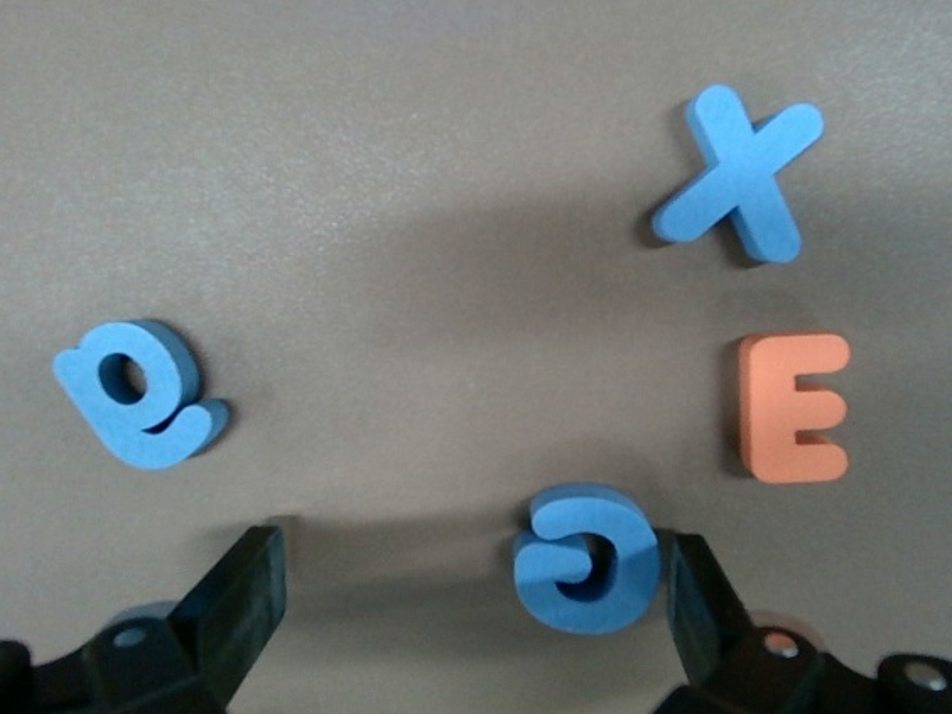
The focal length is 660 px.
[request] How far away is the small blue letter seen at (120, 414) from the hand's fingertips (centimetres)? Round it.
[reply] 9cm.
